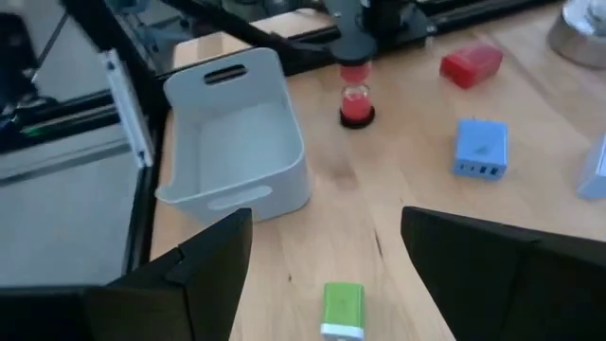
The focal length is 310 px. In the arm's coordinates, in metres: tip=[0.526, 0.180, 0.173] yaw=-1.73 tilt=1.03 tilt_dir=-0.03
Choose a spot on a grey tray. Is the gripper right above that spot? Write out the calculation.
Grey tray: at (238, 134)
Spot straight below the gripper: (358, 316)
Error right in the image ~ -0.132 m
Error up in the image ~ 0.230 m
Image right, in the arm's axes = (cos(yaw), sin(yaw)) = (cos(-1.73), sin(-1.73)) = (-0.159, -0.987)
Image up, in the arm's axes = (-sin(yaw), cos(yaw)) = (0.987, -0.159)
Move = error right * image right + error up * image up = -0.132 * (-0.159, -0.987) + 0.230 * (0.987, -0.159) = (0.248, 0.094) m
Target = tip + move = (0.526, 0.180) + (0.248, 0.094) = (0.774, 0.274) m
Distance to move = sqrt(0.248**2 + 0.094**2) = 0.265 m
Lined up (within 0.02 m)? 0.265 >= 0.02, so no
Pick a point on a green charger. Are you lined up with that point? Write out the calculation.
Green charger: at (342, 308)
Spot straight below the gripper: (358, 316)
Error right in the image ~ -0.011 m
Error up in the image ~ 0.006 m
Image right, in the arm's axes = (cos(yaw), sin(yaw)) = (cos(-1.73), sin(-1.73)) = (-0.159, -0.987)
Image up, in the arm's axes = (-sin(yaw), cos(yaw)) = (0.987, -0.159)
Move = error right * image right + error up * image up = -0.011 * (-0.159, -0.987) + 0.006 * (0.987, -0.159) = (0.008, 0.010) m
Target = tip + move = (0.526, 0.180) + (0.008, 0.010) = (0.534, 0.190) m
Distance to move = sqrt(0.008**2 + 0.010**2) = 0.013 m
Lined up (within 0.02 m)? 0.013 < 0.02, so yes
